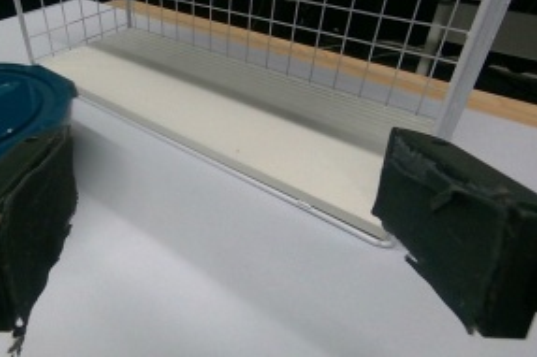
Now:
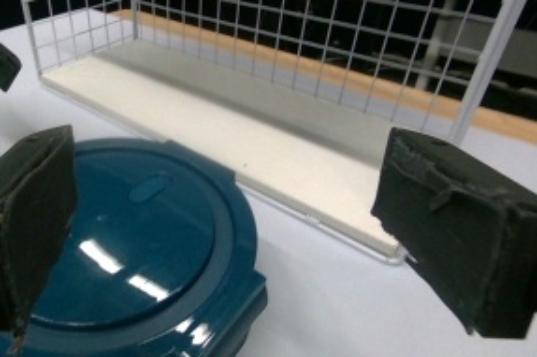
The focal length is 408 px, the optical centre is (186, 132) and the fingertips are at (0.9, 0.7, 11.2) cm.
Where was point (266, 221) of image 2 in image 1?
[256, 205]
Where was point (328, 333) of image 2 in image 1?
[319, 316]
